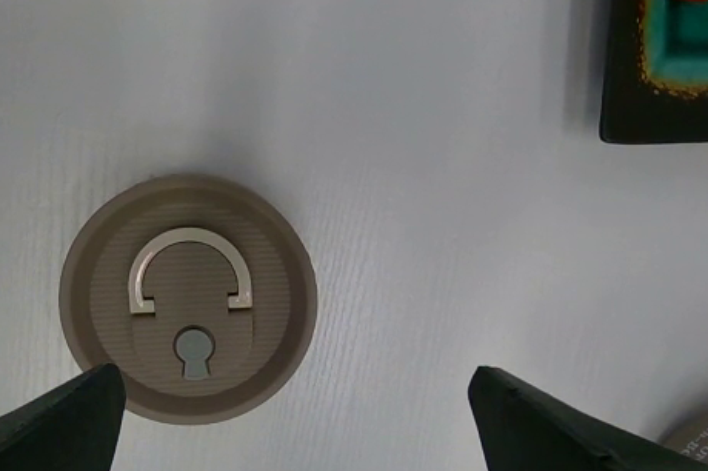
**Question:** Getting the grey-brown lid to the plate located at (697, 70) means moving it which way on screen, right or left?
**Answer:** Right.

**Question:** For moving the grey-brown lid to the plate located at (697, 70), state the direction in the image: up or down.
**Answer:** Up.

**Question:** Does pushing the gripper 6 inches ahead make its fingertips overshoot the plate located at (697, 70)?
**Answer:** No.

